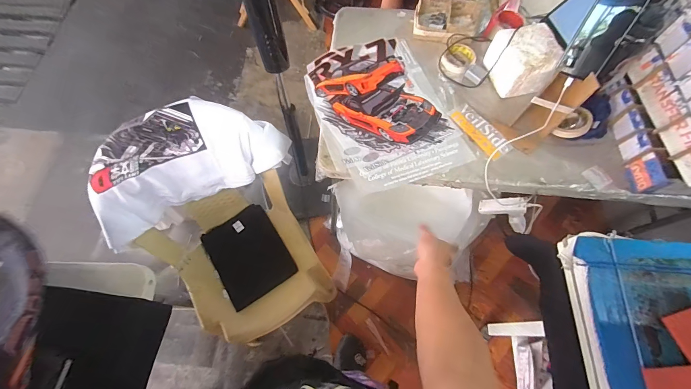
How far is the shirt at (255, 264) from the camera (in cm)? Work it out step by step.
Endpoints: (227, 220), (269, 292)
Real span: about 27.0 cm
Apparent span = sqrt((269 - 227)^2 + (292 - 220)^2) = 83 px
Focal length: about 310 px
Distance = focal length * real span / apparent span = 310 * 27.0 / 83 = 100.8 cm
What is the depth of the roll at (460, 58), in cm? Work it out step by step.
Endpoints: (441, 58), (476, 58)
Real span: about 10.1 cm
Apparent span = 476 - 441 = 35 px
Distance = focal length * real span / apparent span = 310 * 10.1 / 35 = 89.5 cm
